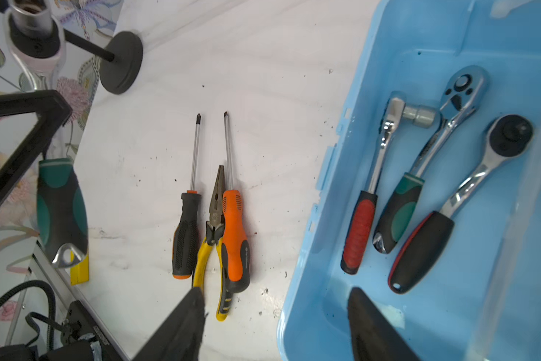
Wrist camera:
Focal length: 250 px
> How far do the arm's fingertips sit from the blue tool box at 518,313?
7.5 inches
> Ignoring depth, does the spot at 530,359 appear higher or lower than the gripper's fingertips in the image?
lower
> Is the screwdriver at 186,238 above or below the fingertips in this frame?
above
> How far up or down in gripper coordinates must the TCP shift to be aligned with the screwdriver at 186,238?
down by 4.7 inches
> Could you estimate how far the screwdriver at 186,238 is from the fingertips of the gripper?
8.9 inches
